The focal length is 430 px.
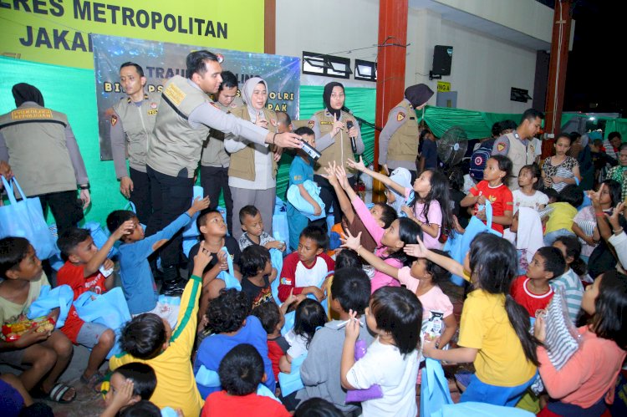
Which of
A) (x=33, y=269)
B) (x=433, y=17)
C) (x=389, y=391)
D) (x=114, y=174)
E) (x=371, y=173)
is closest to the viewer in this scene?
(x=389, y=391)

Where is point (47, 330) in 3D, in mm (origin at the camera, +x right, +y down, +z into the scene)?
(-1499, 687, 2408)

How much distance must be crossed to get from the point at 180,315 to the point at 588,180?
22.7 ft

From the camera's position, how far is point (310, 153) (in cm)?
314

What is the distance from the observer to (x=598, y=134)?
10414 mm

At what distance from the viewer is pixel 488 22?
33.6 ft

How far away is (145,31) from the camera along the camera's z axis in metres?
4.50

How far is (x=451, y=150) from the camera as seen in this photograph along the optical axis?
248 inches

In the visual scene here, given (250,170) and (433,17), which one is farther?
(433,17)

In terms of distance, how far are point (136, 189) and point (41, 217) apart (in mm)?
986

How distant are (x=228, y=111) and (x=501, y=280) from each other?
9.13 feet

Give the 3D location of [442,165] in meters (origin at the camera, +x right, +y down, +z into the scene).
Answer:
(2.04, -0.69, 6.76)

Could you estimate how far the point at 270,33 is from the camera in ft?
18.0

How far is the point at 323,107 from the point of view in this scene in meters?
6.00

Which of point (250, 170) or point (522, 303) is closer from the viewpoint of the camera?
point (522, 303)

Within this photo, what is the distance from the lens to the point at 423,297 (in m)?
2.60

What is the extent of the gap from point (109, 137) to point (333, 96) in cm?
228

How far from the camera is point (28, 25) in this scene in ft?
12.4

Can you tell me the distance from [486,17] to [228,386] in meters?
10.5

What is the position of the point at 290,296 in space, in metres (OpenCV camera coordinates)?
(-0.16, 0.61, 2.96)

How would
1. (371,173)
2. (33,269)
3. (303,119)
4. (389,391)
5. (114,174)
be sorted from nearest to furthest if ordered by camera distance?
1. (389,391)
2. (33,269)
3. (371,173)
4. (114,174)
5. (303,119)

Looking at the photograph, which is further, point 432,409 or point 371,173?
point 371,173

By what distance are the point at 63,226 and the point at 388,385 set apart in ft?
9.82
